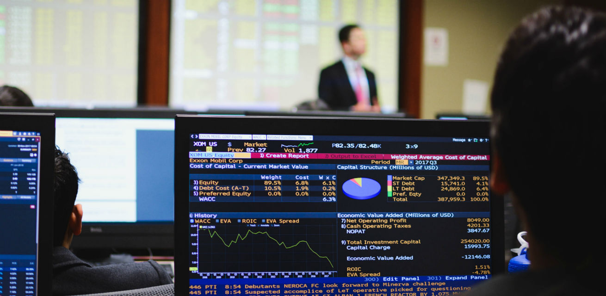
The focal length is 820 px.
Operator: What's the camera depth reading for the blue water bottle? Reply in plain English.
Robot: I'd estimate 1.98 meters.
